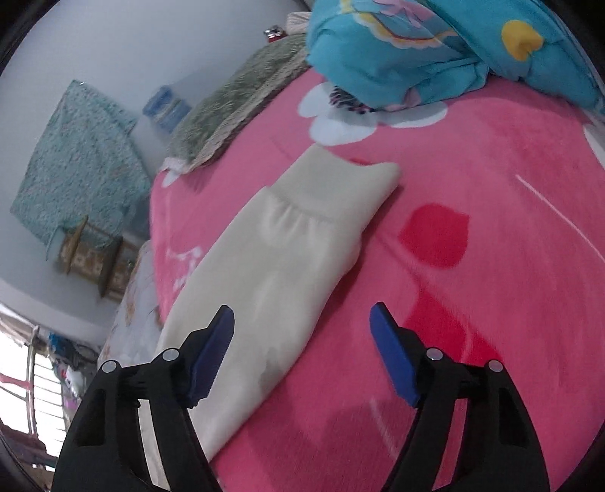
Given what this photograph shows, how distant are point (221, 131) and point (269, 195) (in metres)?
0.249

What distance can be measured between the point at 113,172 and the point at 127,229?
1.558ft

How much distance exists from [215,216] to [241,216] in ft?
0.300

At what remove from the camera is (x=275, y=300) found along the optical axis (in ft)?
0.525

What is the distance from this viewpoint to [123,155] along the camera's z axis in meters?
1.258

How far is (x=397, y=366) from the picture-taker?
0.077 m

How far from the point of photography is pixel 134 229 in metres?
1.511

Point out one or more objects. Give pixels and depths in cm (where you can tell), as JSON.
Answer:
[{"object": "blue patterned quilt", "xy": [416, 49]}, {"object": "pink blanket", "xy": [472, 265], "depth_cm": 11.0}]

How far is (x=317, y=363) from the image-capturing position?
14.1 cm

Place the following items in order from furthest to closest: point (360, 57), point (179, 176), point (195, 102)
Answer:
point (195, 102) → point (179, 176) → point (360, 57)

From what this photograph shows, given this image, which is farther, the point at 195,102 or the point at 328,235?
the point at 195,102

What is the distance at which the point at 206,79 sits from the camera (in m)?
1.283

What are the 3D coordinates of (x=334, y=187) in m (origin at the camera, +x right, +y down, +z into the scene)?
(0.027, -0.050, 0.178)

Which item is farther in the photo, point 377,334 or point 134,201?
point 134,201

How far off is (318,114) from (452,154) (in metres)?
0.196

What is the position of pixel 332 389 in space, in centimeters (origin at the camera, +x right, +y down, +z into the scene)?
(2.0, 8.7, 12.7)

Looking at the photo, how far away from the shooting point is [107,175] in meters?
1.255

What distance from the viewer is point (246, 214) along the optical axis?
20.8cm
